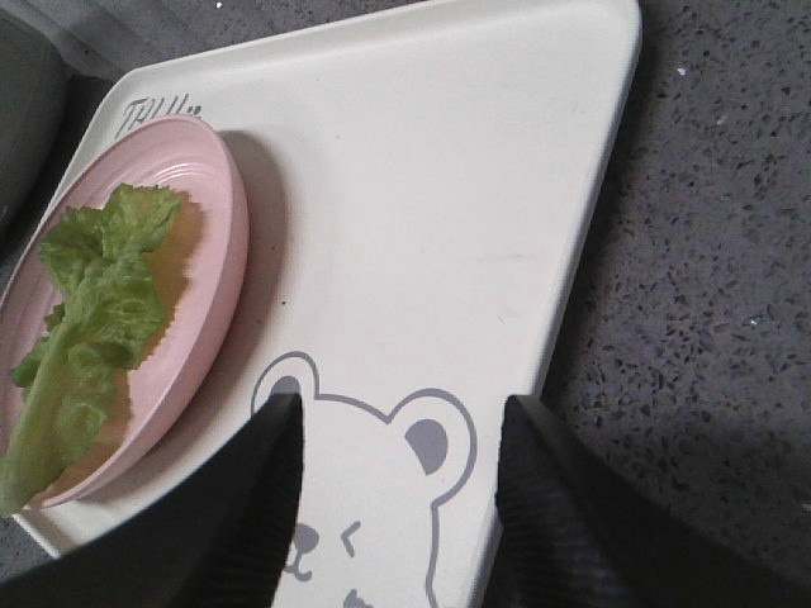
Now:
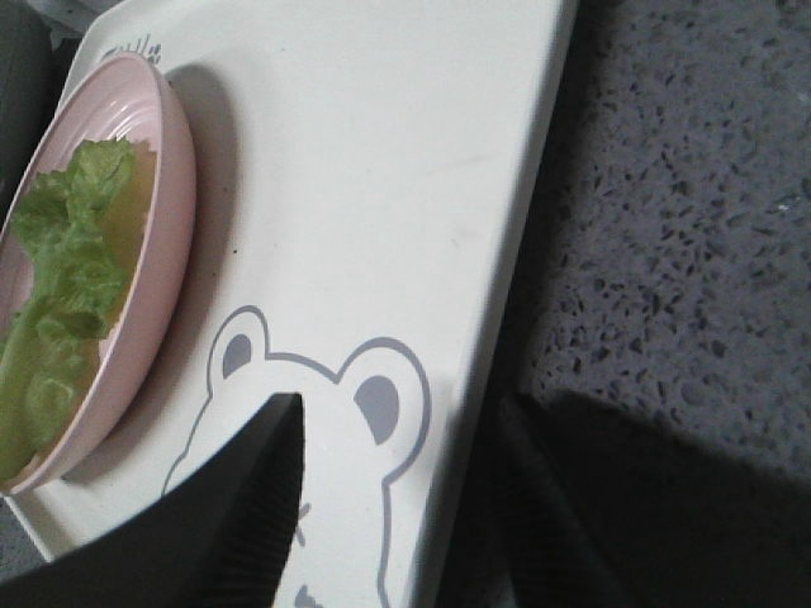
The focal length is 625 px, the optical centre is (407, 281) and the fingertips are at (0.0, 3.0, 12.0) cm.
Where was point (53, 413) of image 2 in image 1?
[83, 434]
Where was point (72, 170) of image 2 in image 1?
[110, 210]
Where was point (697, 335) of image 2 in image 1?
[691, 405]
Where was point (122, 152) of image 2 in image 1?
[169, 201]
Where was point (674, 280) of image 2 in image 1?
[675, 365]
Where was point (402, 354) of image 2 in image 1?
[451, 404]
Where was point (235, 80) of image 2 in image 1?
[286, 153]
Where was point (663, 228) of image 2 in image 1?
[667, 327]
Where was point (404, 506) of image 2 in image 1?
[452, 524]
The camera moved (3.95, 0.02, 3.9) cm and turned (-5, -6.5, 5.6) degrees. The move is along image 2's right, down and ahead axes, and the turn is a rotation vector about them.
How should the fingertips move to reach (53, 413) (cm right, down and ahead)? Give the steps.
In image 1: (83, 434)
Lens distortion: small
With the camera's turn undone = (83, 434) rotated by (5, 6.5, -5.6) degrees = (186, 397)
Disparity in x = 186 - 53 = 133 px
Pixels from centre = 186 - 407 = -221 px
Depth = (focal length * move right - pixels from centre * move ahead) / disparity = (625 * 3.95 - (-221) * 3.9) / 133 = (2468.75 - (-861.9)) / 133 = 3330.65 / 133 = 25.0 cm
Right of the camera = (x - centre x) * depth / focal length = (53 - 407) * 25.0 / 625 = -14.2 cm
Down from the camera = (y - centre y) * depth / focal length = (413 - 281) * 25.0 / 625 = 5.3 cm
Offset = (right, down, depth) - fingertips = (-14.2, 5.3, 25.0) - (0.0, 3.0, 12.0) = (-14.2, 2.3, 13.0) cm
Is that point where the fingertips would close? no
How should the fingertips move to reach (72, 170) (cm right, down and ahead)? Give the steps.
In image 1: (110, 210)
Lens distortion: small
With the camera's turn undone = (110, 210) rotated by (5, 6.5, -5.6) degrees = (182, 184)
Disparity in x = 182 - 72 = 110 px
Pixels from centre = 182 - 407 = -225 px
Depth = (focal length * move right - pixels from centre * move ahead) / disparity = (625 * 3.95 - (-225) * 3.9) / 110 = (2468.75 - (-877.5)) / 110 = 3346.25 / 110 = 30.4 cm
Right of the camera = (x - centre x) * depth / focal length = (72 - 407) * 30.4 / 625 = -16.3 cm
Down from the camera = (y - centre y) * depth / focal length = (170 - 281) * 30.4 / 625 = -5.4 cm
Offset = (right, down, depth) - fingertips = (-16.3, -5.4, 30.4) - (0.0, 3.0, 12.0) = (-16.3, -8.4, 18.4) cm
Is that point where the fingertips would close? no
